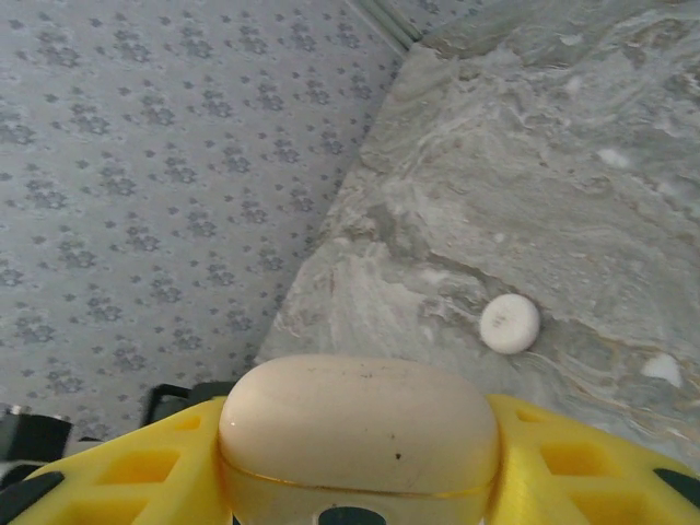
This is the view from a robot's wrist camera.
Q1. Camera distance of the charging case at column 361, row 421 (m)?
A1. The charging case at column 361, row 421 sits about 0.069 m away.

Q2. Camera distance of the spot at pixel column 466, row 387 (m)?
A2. The spot at pixel column 466, row 387 sits about 0.076 m away.

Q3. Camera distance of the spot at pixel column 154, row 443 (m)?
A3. The spot at pixel column 154, row 443 sits about 0.073 m away.

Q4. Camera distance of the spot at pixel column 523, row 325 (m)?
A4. The spot at pixel column 523, row 325 sits about 0.330 m away.

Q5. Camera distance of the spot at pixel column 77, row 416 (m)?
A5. The spot at pixel column 77, row 416 sits about 0.622 m away.

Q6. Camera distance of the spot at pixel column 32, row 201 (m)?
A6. The spot at pixel column 32, row 201 sits about 0.556 m away.

